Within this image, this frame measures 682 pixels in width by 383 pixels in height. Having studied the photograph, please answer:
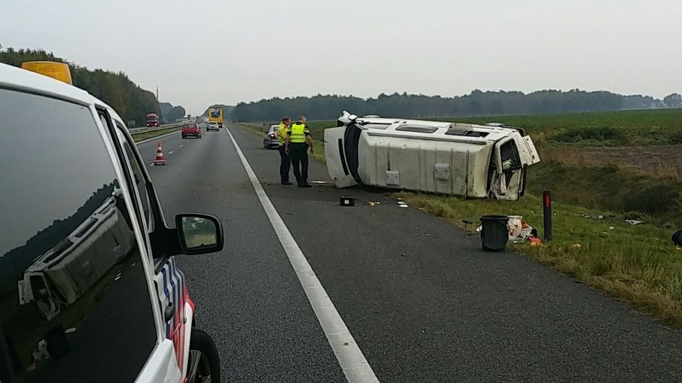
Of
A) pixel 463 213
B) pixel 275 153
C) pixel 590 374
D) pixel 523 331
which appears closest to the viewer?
pixel 590 374

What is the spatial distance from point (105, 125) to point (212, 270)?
593cm

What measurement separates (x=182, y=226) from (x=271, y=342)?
2562 mm

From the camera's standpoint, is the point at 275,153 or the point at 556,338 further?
the point at 275,153

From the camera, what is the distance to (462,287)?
303 inches

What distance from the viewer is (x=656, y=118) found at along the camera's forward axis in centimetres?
7630

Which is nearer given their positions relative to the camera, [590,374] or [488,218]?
[590,374]

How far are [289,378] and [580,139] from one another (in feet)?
135

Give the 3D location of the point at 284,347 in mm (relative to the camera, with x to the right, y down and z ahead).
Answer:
(-394, 1081, 5655)

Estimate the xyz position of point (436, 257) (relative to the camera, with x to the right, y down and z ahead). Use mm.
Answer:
(1107, 764, 9404)

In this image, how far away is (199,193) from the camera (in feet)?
58.1

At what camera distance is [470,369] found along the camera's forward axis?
5174 millimetres

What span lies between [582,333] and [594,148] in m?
33.3

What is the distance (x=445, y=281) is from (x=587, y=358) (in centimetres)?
266

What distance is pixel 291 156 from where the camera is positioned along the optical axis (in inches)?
769

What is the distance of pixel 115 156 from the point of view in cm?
254

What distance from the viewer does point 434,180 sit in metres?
16.8

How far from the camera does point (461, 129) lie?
1737cm

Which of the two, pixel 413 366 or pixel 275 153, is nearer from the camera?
pixel 413 366

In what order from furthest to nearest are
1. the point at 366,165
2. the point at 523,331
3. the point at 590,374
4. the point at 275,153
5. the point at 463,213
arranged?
the point at 275,153 > the point at 366,165 > the point at 463,213 > the point at 523,331 > the point at 590,374

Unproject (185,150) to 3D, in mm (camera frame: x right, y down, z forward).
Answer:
(-7798, -2038, 41087)

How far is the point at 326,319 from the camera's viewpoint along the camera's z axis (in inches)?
253

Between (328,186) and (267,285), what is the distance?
1166cm
